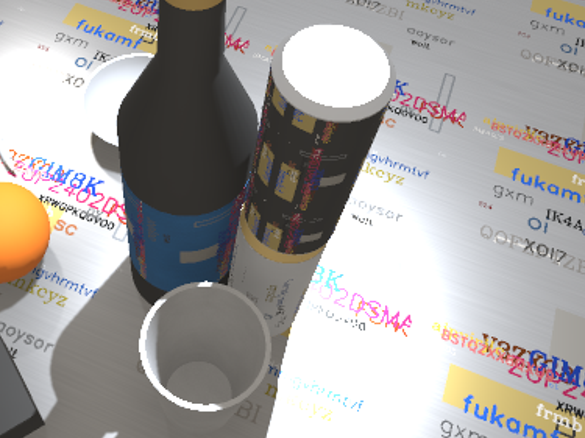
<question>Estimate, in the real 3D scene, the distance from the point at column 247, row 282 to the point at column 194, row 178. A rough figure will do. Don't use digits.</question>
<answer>eleven centimetres</answer>
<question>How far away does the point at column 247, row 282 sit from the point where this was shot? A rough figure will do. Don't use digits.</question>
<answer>forty-five centimetres</answer>
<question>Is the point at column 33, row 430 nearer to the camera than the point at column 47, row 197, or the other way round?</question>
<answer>the point at column 33, row 430</answer>
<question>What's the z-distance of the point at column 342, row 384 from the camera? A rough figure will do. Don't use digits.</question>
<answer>fifty-two centimetres</answer>
